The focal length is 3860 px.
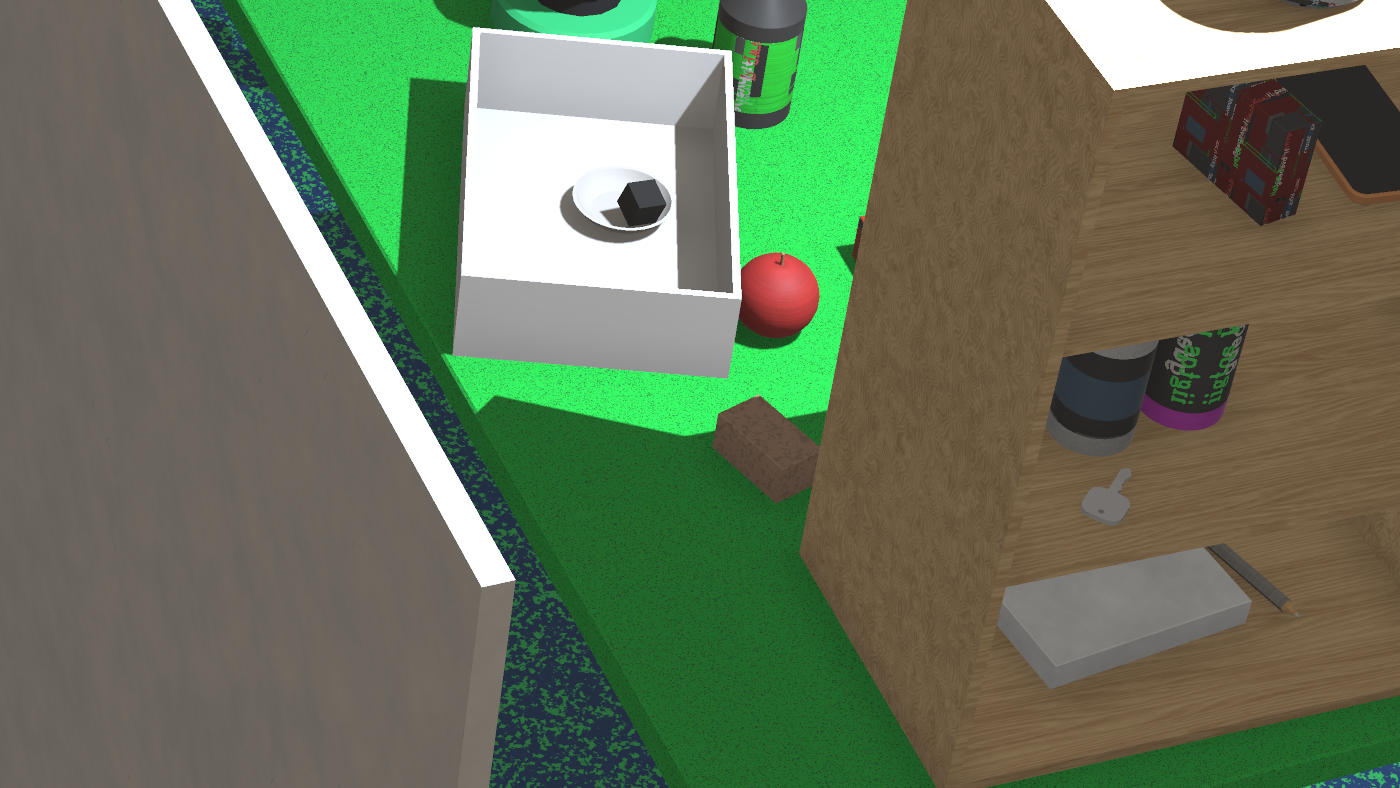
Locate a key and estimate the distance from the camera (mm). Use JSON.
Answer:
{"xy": [1108, 501], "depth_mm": 2439}

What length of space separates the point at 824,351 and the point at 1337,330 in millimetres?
407

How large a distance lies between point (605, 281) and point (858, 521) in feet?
1.257

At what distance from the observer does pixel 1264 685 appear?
2609 mm

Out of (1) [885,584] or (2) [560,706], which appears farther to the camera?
(2) [560,706]

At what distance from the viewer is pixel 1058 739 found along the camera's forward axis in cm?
254.5

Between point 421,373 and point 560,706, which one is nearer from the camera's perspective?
point 560,706

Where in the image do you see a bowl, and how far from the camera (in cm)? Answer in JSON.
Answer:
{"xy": [606, 192], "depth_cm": 292.9}

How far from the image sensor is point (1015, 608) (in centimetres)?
260.2

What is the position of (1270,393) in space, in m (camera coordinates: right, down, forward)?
(0.377, 0.000, 2.546)

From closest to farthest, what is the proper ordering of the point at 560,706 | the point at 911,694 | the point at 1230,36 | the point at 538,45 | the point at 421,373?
1. the point at 1230,36
2. the point at 911,694
3. the point at 538,45
4. the point at 560,706
5. the point at 421,373

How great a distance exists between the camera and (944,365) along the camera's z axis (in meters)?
2.394

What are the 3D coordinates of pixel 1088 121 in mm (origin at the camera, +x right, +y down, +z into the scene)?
(218, -153, 2165)

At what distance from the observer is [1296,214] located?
238.3cm

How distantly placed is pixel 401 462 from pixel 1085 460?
505 millimetres

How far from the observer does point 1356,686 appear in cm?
261.9

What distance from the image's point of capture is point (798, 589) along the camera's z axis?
8.648ft

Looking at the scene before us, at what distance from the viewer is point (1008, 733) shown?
2.544 m

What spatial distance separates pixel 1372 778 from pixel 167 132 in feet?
6.010
